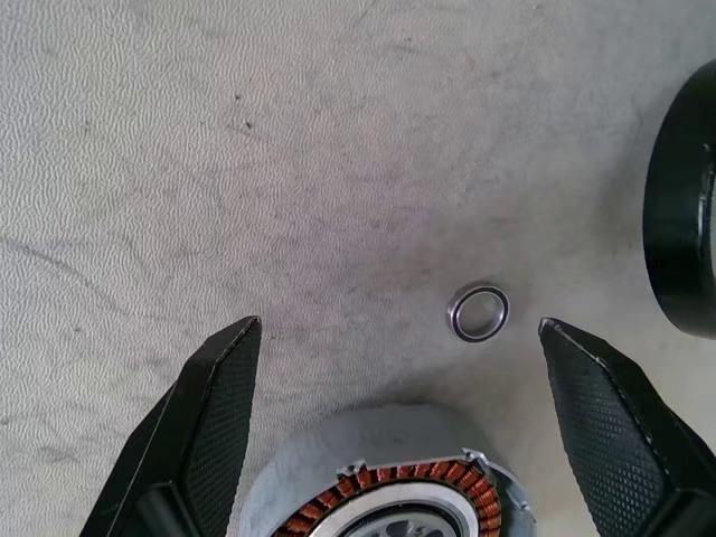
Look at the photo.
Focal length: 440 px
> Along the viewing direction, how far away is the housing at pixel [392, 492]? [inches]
The depth is 5 inches.
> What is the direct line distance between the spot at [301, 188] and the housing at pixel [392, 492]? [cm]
The distance is about 8 centimeters.
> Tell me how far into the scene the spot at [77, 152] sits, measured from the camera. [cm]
It's roughly 9 centimeters from the lens.
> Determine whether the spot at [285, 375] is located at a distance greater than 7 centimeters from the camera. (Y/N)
Y
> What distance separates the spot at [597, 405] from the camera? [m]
The camera is 0.08 meters from the spot at [597, 405].
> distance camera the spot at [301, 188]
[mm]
Approximately 108 millimeters.
